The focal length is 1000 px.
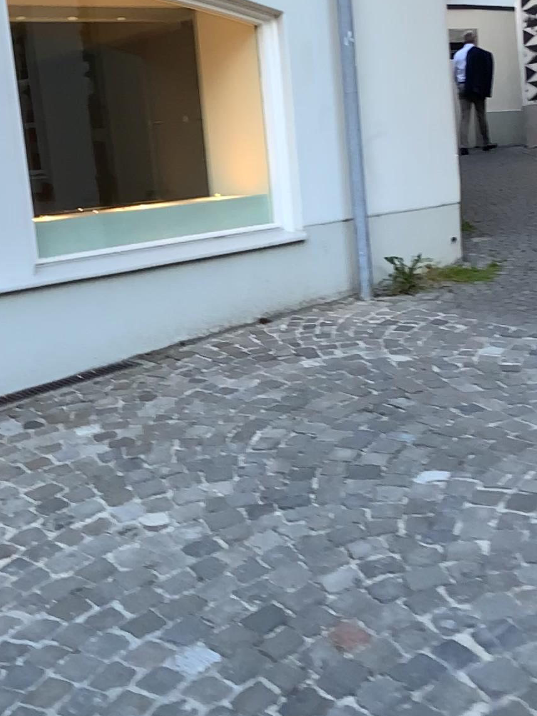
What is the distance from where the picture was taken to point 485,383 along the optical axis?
386cm

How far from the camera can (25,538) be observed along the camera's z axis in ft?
9.69

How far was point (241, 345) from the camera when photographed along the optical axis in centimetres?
468

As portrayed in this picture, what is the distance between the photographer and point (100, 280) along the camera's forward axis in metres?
4.53

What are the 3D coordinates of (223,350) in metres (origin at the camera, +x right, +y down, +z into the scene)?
(-0.21, -0.03, 4.64)

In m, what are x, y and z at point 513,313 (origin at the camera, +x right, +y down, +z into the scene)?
(1.16, -0.21, 4.77)

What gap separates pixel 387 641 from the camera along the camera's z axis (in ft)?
7.54

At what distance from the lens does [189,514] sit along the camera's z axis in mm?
3019

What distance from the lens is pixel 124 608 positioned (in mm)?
2559

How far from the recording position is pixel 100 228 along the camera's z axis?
4.75 meters

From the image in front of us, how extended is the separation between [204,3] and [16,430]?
2.29m

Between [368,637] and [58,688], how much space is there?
0.70 metres

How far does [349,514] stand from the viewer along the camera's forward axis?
2.90 meters

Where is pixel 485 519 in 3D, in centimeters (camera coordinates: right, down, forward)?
(58, 43, 276)
